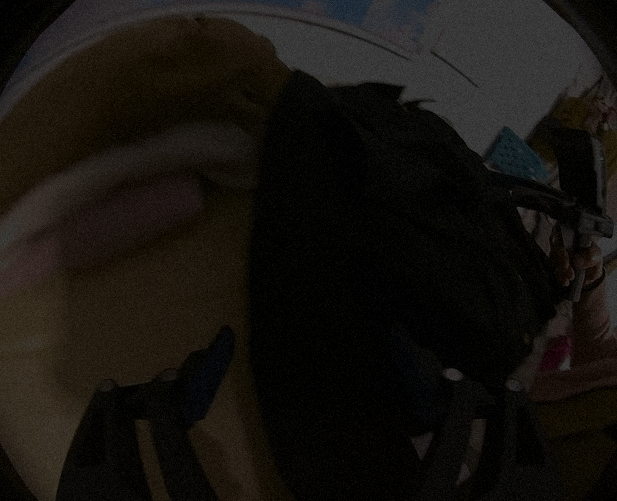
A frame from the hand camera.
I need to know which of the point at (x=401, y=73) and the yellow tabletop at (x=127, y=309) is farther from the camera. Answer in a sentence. My answer is the point at (x=401, y=73).
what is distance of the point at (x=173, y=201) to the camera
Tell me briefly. About 13.5 centimeters.
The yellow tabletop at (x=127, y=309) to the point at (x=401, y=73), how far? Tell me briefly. Roughly 58.9 centimeters in a straight line.
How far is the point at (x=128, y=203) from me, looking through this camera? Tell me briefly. Maybe 11.6 centimeters.
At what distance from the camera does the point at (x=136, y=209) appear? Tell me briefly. Close to 12.0 centimeters.
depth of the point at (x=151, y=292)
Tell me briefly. 12.4 centimeters from the camera.
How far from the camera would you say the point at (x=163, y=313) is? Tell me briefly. Maybe 12.1 centimeters.
